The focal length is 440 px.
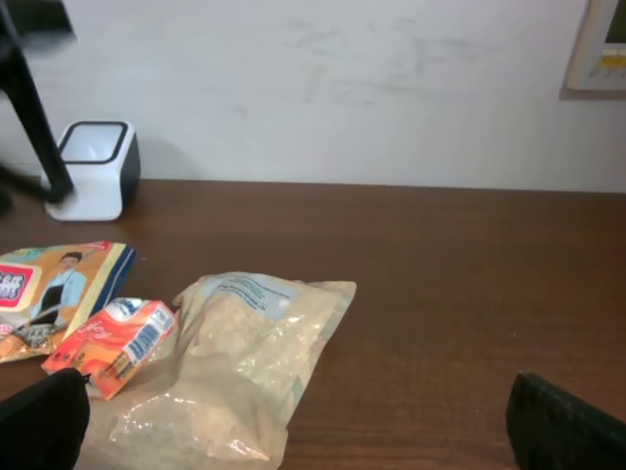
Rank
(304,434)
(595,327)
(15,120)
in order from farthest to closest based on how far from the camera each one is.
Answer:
(15,120) → (595,327) → (304,434)

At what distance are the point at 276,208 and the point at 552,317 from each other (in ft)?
1.066

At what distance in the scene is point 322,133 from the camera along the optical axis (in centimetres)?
60.1

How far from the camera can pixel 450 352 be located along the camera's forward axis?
34.6 centimetres

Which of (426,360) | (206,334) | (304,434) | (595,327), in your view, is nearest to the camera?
(304,434)

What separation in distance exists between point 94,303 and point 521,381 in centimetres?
32.3

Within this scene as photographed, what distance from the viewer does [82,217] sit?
19.73 inches

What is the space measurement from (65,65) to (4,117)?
0.125 meters

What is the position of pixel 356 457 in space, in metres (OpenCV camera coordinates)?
(0.026, 0.134, 0.264)

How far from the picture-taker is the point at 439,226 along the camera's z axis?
0.530m

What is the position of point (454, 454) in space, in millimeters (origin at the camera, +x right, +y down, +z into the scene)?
(86, 134, 269)

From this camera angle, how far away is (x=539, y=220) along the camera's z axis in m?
0.559

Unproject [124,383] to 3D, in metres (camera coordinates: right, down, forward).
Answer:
(-0.118, 0.093, 0.269)

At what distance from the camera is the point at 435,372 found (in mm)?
327

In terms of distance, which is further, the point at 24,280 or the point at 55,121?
the point at 55,121

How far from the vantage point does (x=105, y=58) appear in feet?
1.797

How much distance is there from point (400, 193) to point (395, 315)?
27.2 cm

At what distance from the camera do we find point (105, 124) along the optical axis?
0.545m

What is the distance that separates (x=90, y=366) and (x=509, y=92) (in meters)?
0.567

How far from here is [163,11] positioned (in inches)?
20.55

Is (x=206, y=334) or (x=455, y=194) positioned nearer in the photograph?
(x=206, y=334)

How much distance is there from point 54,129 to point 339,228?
0.424 metres

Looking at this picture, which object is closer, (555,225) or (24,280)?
(24,280)
